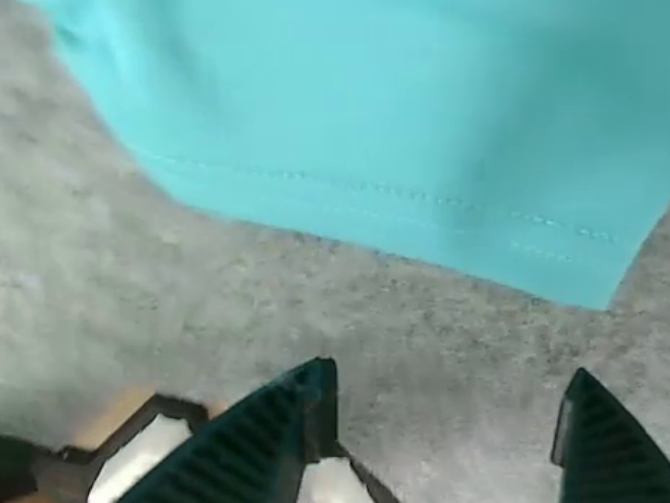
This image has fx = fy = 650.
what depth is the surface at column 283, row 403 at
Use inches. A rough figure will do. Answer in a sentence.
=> The estimated depth of the surface at column 283, row 403 from the camera is 5 inches.
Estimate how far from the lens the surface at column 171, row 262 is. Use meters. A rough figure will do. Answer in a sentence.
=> Looking through the camera, the surface at column 171, row 262 is about 0.17 meters away.
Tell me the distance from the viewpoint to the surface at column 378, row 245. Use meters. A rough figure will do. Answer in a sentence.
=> From where the picture was taken, the surface at column 378, row 245 is about 0.15 meters away.
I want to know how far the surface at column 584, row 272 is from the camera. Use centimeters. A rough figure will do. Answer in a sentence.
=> The z-distance from the camera to the surface at column 584, row 272 is 15 centimeters.
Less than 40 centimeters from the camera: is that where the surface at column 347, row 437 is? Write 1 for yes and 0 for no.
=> 1
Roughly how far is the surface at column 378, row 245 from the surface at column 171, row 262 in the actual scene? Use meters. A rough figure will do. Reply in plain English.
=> Straight-line distance, the surface at column 378, row 245 to the surface at column 171, row 262: 0.06 meters.
